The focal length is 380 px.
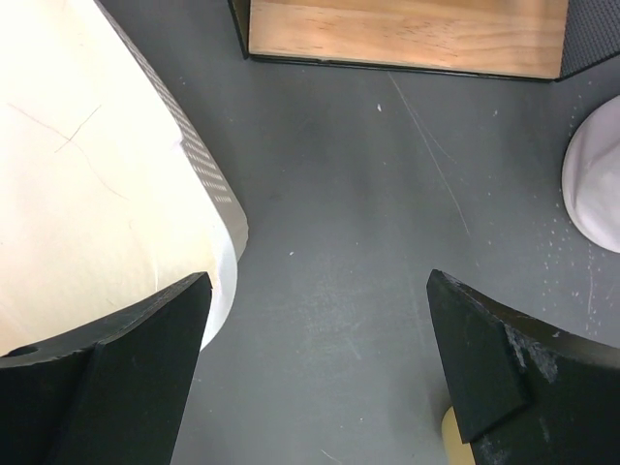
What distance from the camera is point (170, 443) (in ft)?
0.37

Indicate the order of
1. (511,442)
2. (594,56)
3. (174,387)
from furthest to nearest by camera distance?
(594,56) > (174,387) > (511,442)

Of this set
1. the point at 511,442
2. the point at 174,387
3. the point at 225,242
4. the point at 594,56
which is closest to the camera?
the point at 511,442

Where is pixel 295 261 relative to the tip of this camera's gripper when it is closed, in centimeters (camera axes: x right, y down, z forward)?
(-1.9, 0.8, 21.6)

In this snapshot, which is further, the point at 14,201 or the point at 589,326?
the point at 589,326

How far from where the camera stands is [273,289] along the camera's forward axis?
0.37m

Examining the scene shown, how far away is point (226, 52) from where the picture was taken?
1.125 ft

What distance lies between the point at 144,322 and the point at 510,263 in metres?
0.37

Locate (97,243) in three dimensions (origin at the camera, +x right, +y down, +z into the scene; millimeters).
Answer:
(-200, 10, 345)

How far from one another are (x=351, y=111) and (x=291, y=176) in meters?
0.08

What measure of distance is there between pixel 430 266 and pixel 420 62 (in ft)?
0.63

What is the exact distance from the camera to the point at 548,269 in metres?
0.38

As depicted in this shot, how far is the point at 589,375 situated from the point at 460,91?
35.1 centimetres

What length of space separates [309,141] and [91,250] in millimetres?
225

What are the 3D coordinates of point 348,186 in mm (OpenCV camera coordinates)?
(32, -44, 361)

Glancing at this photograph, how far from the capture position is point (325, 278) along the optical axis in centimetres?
36.9

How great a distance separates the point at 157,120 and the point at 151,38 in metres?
0.20

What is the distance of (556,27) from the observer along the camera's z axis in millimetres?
342

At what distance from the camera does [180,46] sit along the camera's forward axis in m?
0.34

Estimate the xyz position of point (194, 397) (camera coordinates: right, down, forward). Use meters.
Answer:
(-0.120, 0.163, 0.373)

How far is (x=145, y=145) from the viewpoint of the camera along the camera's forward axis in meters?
0.34

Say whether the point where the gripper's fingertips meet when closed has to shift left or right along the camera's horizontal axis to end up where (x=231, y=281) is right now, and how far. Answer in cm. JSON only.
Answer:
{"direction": "left", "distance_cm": 3.8}

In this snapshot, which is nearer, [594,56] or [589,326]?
[594,56]

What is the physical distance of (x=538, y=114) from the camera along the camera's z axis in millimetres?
364

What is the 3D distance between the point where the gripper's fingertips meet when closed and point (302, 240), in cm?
21.5

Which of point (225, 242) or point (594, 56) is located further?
point (594, 56)

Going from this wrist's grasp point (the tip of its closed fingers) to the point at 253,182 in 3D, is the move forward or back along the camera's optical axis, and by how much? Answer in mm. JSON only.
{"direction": "forward", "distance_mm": 206}
